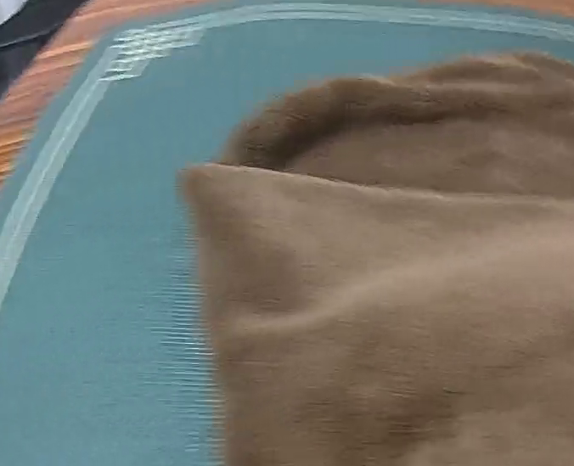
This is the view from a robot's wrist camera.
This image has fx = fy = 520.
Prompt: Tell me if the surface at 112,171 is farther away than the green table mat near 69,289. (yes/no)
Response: Yes.

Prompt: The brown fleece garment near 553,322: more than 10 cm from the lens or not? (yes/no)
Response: Yes.

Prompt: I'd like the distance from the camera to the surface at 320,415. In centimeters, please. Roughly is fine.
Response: 14 cm.

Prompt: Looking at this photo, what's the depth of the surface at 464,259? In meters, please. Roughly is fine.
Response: 0.16 m.

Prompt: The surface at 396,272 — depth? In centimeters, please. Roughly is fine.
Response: 16 cm.

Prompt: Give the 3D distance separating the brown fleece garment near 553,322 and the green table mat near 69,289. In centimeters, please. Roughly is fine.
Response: 20 cm.

